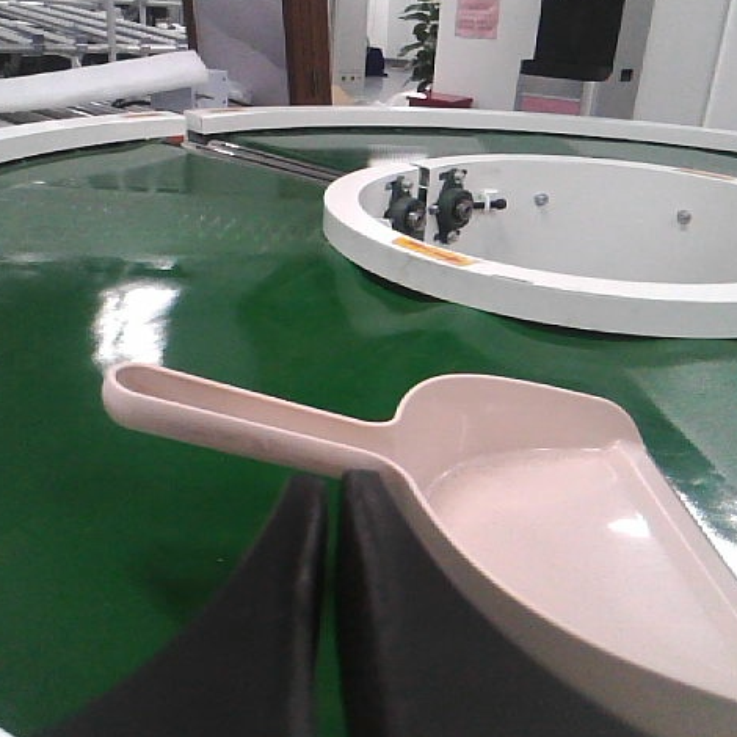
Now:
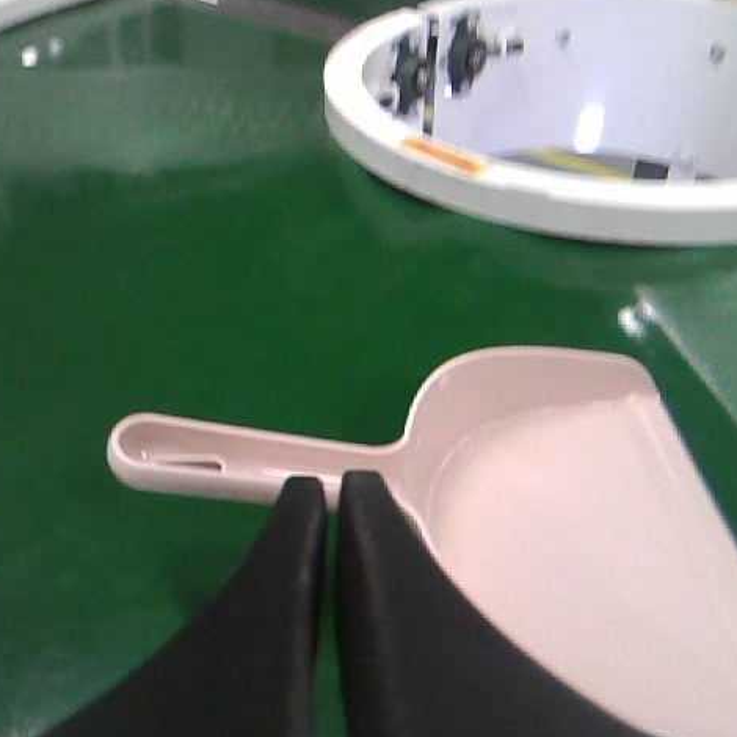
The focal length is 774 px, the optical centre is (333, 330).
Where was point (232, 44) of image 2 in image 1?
[239, 182]
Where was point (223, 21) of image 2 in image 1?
[233, 166]
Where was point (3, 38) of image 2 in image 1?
[27, 163]
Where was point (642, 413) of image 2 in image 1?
[629, 459]
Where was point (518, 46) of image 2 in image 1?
[501, 203]
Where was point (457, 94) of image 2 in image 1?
[445, 240]
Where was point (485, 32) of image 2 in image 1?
[471, 188]
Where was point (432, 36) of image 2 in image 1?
[422, 187]
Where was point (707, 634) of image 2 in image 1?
[709, 641]
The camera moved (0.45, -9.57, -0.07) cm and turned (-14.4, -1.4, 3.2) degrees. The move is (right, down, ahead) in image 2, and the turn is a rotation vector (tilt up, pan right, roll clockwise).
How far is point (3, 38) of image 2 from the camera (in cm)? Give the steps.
Same point in image 1: (27, 163)
Lens distortion: small
Without the rotation = (27, 163) rotated by (14.4, 1.4, -3.2) degrees = (7, -35)
Disparity in y = -35 − 38 = -73 px
Pixels from centre = -35 − 330 = -365 px
Depth = (focal length × move down − pixels from centre × move ahead) ÷ disparity = (774 × (-9.57) − (-365) × (-0.07)) ÷ (-73) = (-7407.18 − 25.55) ÷ (-73) = -7432.73 ÷ (-73) = 101.8 cm
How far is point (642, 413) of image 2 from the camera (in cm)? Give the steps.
Same point in image 1: (629, 459)
Lens distortion: small
Without the rotation = (629, 459) rotated by (14.4, 1.4, -3.2) degrees = (650, 246)
Disparity in y = 246 − 413 = -167 px
Pixels from centre = 246 − 330 = -84 px
Depth = (focal length × move down − pixels from centre × move ahead) ÷ disparity = (774 × (-9.57) − (-84) × (-0.07)) ÷ (-167) = (-7407.18 − 5.88) ÷ (-167) = -7413.06 ÷ (-167) = 44.4 cm
